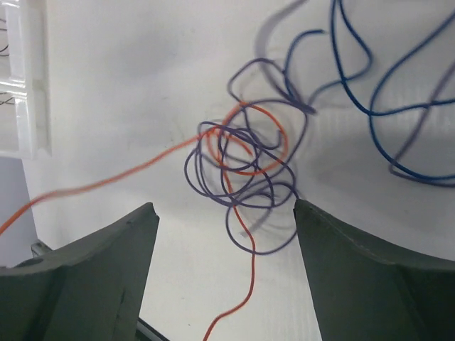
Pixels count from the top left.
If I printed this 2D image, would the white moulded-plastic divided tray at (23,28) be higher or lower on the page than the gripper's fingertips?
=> Higher.
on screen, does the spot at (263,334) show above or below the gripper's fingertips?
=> Below.
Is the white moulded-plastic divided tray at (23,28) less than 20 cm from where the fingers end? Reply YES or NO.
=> NO.
